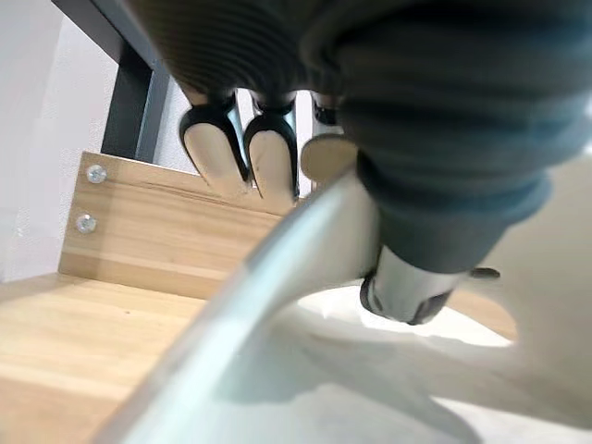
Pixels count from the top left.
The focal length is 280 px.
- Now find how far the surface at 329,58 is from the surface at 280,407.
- 80 mm
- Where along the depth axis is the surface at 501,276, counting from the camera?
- 103 mm
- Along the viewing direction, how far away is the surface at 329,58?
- 55 mm
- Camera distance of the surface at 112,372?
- 84 mm
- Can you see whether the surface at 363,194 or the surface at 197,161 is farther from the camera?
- the surface at 197,161
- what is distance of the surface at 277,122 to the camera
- 96 mm
